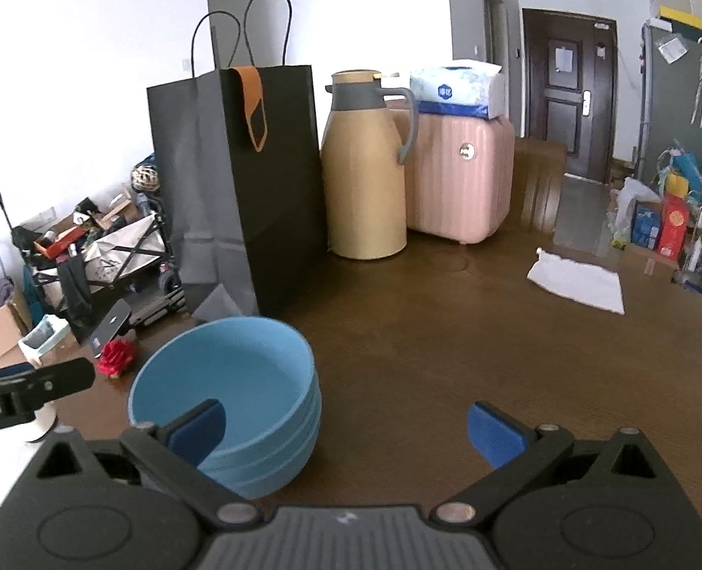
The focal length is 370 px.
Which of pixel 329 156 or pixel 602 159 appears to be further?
pixel 602 159

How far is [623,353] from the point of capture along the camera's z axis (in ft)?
1.265

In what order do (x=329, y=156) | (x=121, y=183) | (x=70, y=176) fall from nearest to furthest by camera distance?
(x=329, y=156), (x=70, y=176), (x=121, y=183)

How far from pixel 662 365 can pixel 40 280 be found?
93.00 inches

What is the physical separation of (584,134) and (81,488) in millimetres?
5094

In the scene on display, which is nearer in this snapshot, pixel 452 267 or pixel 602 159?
pixel 452 267

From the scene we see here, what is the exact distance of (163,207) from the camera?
1.389 ft

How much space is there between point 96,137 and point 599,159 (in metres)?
5.114

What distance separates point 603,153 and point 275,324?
16.123ft

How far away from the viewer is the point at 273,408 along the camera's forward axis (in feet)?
1.073

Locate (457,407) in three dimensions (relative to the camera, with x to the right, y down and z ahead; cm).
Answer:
(10.8, 12.2, 35.2)

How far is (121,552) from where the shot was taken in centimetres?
3.7

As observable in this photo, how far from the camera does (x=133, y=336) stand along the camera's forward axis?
50.1cm

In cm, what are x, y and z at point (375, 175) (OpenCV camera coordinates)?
(3.9, -17.3, 56.9)

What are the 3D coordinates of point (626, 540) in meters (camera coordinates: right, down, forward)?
(0.046, 0.040, 0.037)

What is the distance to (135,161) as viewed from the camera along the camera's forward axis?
6.999ft

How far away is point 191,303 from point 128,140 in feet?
7.414

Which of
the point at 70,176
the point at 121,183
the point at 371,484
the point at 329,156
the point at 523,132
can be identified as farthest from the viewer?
the point at 523,132

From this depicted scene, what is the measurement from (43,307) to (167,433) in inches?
85.78

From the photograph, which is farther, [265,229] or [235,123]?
[265,229]

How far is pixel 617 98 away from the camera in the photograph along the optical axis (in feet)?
10.424

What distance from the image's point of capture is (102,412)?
36.4 cm

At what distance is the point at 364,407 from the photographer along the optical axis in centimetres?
36.2
